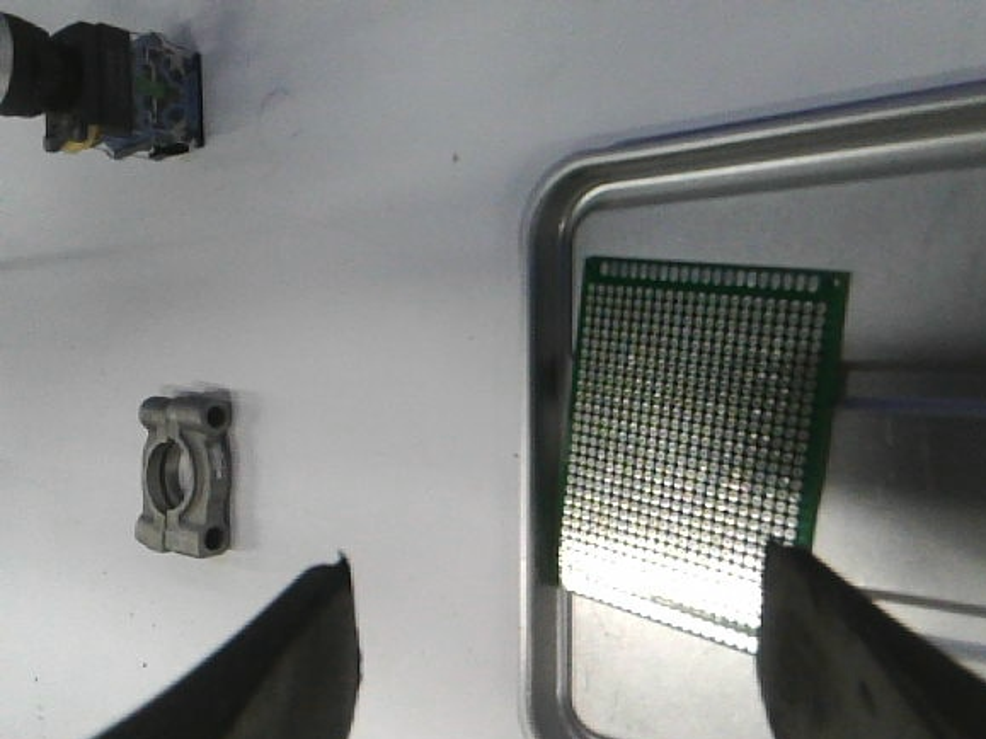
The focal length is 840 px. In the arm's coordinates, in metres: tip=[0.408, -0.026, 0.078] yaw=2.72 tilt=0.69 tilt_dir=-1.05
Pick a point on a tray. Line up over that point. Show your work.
Tray: at (947, 196)
Spot straight below the gripper: (747, 545)
Error right in the picture ≈ 0.040 m
Error up in the picture ≈ 0.065 m
Picture right, in the arm's axes = (cos(yaw), sin(yaw)) = (cos(2.72), sin(2.72)) = (-0.912, 0.409)
Picture up, in the arm's axes = (-sin(yaw), cos(yaw)) = (-0.409, -0.912)
Move = error right · picture right + error up · picture up = 0.040 · (-0.912, 0.409) + 0.065 · (-0.409, -0.912) = (-0.063, -0.043) m
Target = tip + move = (0.408, -0.026) + (-0.063, -0.043) = (0.345, -0.069) m
Length of the move = √((-0.063)² + (-0.043)²) = 0.076 m
Lined up already (within 0.02 m)? 0.076 ≥ 0.02, so no
